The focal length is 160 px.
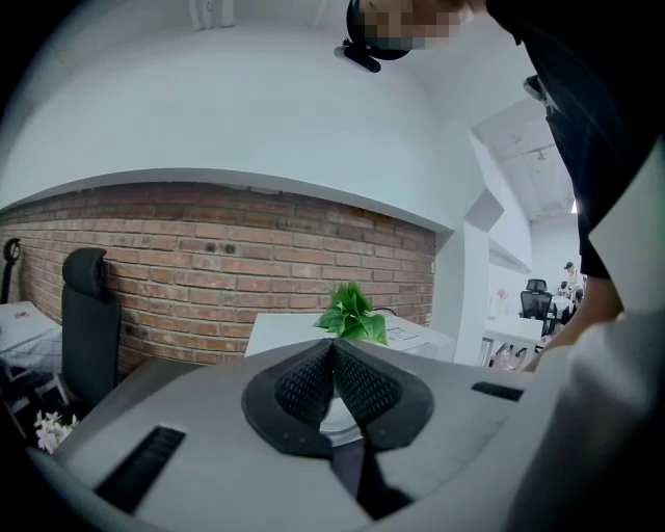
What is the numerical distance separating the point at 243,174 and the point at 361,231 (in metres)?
0.50

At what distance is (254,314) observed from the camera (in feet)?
1.67

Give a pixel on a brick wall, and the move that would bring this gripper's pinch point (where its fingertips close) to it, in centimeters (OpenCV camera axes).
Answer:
(208, 239), offset (-44.1, -14.0, 35.2)

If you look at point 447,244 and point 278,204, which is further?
point 447,244

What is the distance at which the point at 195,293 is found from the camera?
1.443ft

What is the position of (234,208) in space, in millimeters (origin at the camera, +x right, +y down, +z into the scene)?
(-353, -202, 495)

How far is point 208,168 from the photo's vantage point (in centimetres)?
35.2

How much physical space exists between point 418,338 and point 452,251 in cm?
71.3

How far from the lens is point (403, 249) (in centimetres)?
76.9

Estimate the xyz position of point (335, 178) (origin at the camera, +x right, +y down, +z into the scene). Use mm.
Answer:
(10, -293, 493)

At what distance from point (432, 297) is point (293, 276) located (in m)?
0.82

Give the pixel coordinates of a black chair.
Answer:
(88, 323)

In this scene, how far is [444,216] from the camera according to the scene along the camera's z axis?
71.8 cm

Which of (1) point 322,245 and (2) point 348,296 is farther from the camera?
(1) point 322,245

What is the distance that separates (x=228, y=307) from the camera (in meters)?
0.48

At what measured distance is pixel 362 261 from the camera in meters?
0.68

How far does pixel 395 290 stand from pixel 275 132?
2.725 feet

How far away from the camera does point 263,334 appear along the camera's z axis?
288 millimetres

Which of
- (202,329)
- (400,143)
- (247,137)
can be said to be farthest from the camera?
(400,143)
